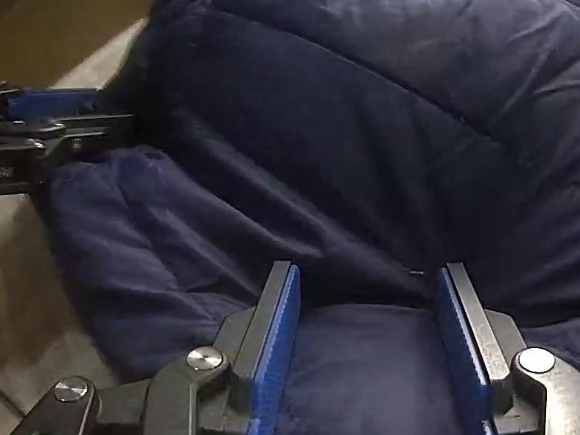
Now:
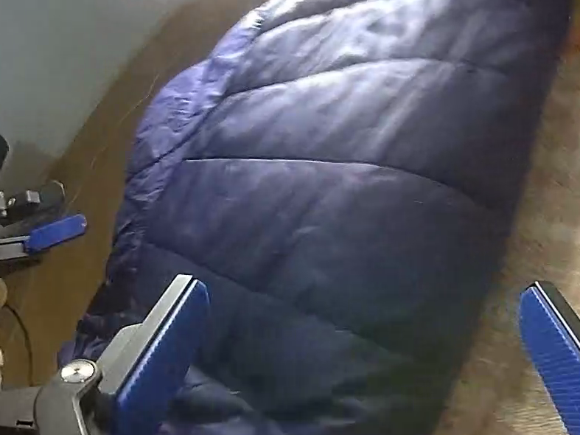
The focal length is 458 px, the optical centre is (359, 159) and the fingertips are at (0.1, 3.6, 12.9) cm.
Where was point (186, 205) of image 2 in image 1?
out of view
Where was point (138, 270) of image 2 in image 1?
[200, 47]
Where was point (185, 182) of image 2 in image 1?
out of view
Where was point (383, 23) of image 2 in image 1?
out of view
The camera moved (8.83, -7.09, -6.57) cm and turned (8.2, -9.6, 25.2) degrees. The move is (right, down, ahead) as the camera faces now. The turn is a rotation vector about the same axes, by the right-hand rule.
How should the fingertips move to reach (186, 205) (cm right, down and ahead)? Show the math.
Match in image 1: out of view, so can't triangulate
Depth ≈ 26.0 cm
Right of the camera ≈ -10.4 cm
Down from the camera ≈ 2.8 cm
Offset = (right, down, depth) - fingertips = (-10.4, 2.8, 26.0) - (0.1, 3.6, 12.9) = (-10.5, -0.8, 13.1) cm
If I closed now, would that point be between the fingertips? no
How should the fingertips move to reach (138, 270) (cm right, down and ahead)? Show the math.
Match in image 1: (200, 47)
Lens distortion: too large to triangulate
Depth ≈ 27.5 cm
Right of the camera ≈ -14.9 cm
Down from the camera ≈ 7.5 cm
Offset = (right, down, depth) - fingertips = (-14.9, 7.5, 27.5) - (0.1, 3.6, 12.9) = (-15.0, 3.9, 14.6) cm
If I closed now, would that point be between the fingertips? no
